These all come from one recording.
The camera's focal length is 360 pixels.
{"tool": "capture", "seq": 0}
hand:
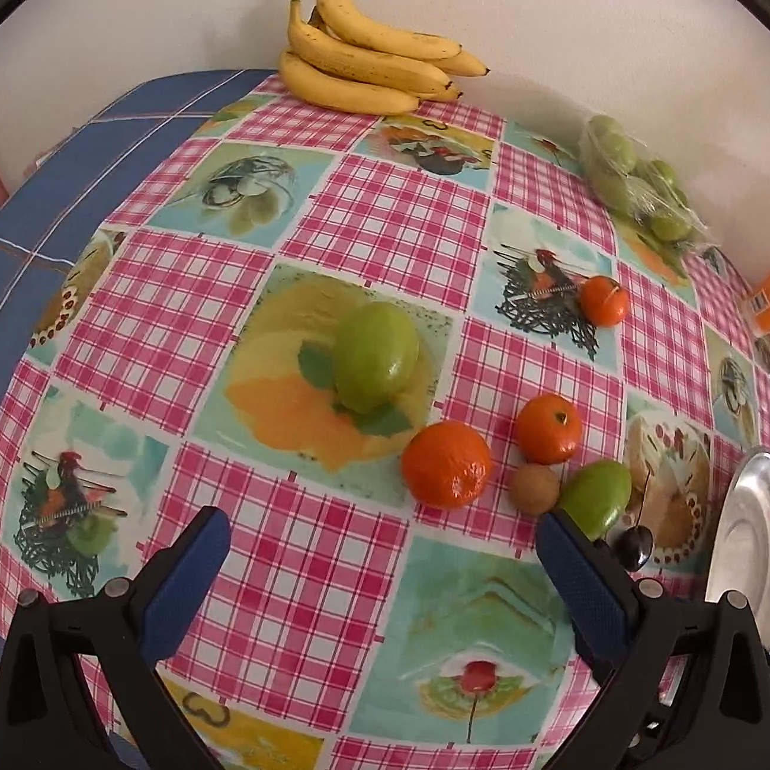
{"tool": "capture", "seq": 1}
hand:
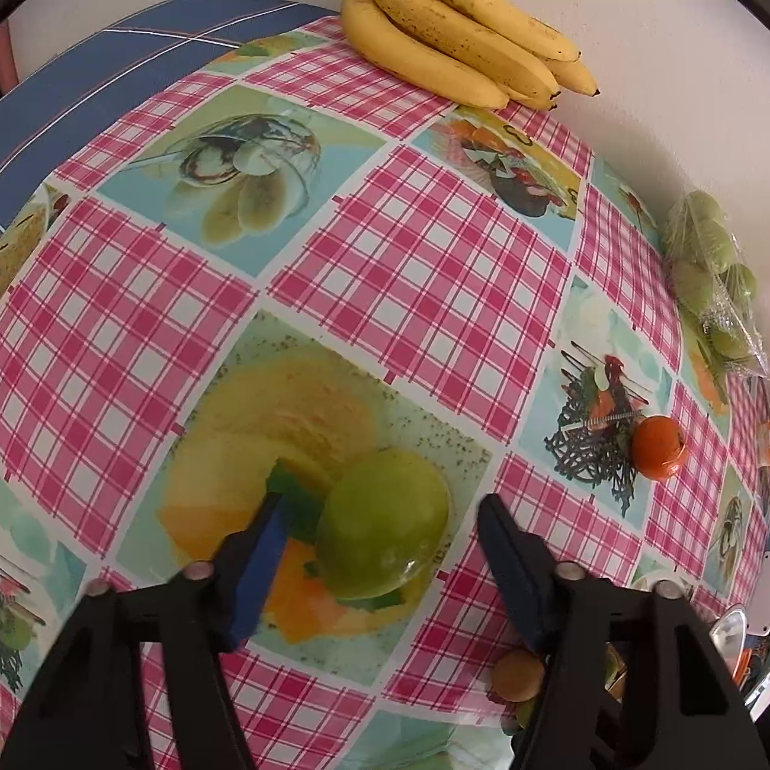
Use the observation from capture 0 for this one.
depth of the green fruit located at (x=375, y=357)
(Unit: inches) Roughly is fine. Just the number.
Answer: 6
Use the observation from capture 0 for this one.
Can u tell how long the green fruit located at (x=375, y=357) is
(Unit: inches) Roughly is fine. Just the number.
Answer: 2
